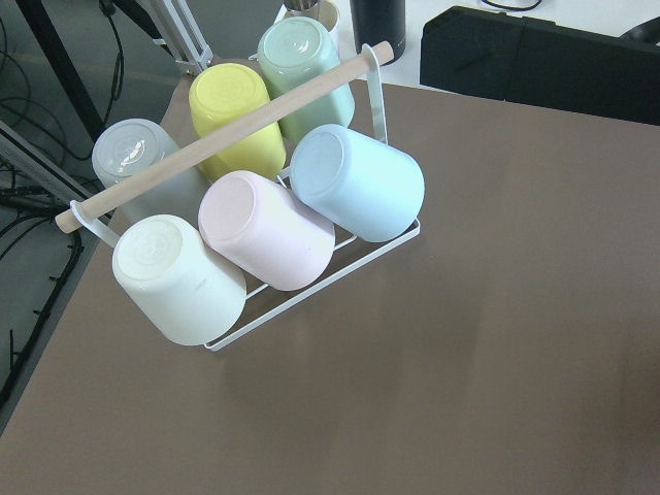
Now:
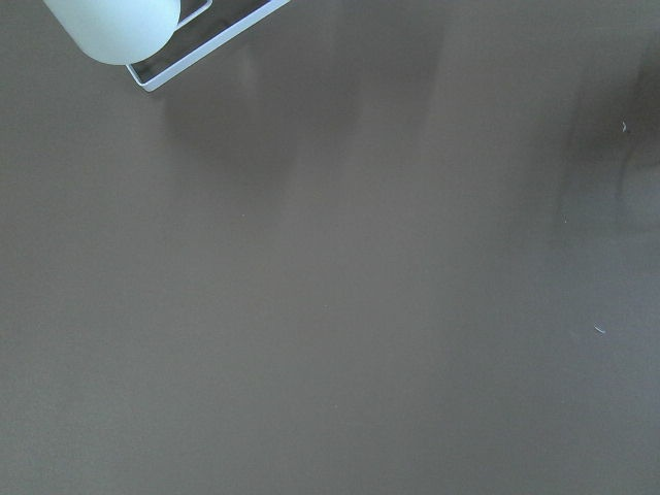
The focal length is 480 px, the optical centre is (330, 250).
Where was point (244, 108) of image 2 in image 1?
[295, 370]
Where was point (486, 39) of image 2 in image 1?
[522, 315]
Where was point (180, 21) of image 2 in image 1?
[248, 292]
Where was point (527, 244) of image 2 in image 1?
out of view
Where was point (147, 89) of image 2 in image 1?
[213, 349]
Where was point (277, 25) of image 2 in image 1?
[330, 297]
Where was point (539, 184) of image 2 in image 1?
[593, 466]
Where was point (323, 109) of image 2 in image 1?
[367, 375]
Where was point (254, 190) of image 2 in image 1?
[297, 452]
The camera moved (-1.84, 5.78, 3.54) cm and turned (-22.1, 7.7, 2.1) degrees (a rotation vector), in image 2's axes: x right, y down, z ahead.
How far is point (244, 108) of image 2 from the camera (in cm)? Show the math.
In image 1: (295, 370)
Lens distortion: small
Corrected for the turn = (295, 370) rotated by (22.1, -7.7, -2.1) degrees = (231, 185)
Shift in y = 185 - 108 = 77 px
Pixels from centre = 185 - 250 = -65 px
Depth = (focal length · move down - pixels from centre · move ahead) / shift = (480 · 5.78 - (-65) · 3.54) / 77 = (2774.4 - (-230.1)) / 77 = 3004.5 / 77 = 39.0 cm
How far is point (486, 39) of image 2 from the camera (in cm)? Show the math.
In image 1: (522, 315)
Lens distortion: small
Corrected for the turn = (522, 315) rotated by (22.1, -7.7, -2.1) degrees = (453, 122)
Shift in y = 122 - 39 = 83 px
Pixels from centre = 122 - 250 = -128 px
Depth = (focal length · move down - pixels from centre · move ahead) / shift = (480 · 5.78 - (-128) · 3.54) / 83 = (2774.4 - (-453.12)) / 83 = 3227.52 / 83 = 38.9 cm
